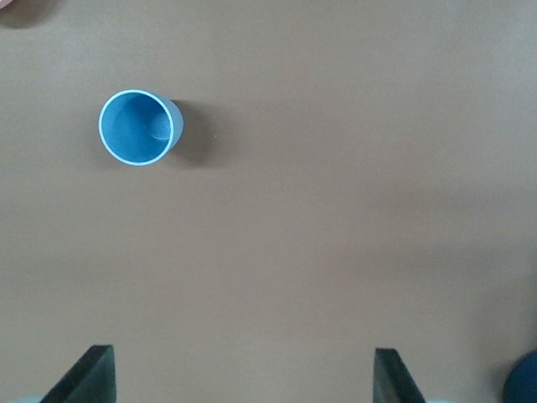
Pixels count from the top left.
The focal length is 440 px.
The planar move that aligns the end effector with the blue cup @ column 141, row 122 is 0.155 metres left and 0.108 metres up.
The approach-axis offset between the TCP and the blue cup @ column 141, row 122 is 0.403 metres.
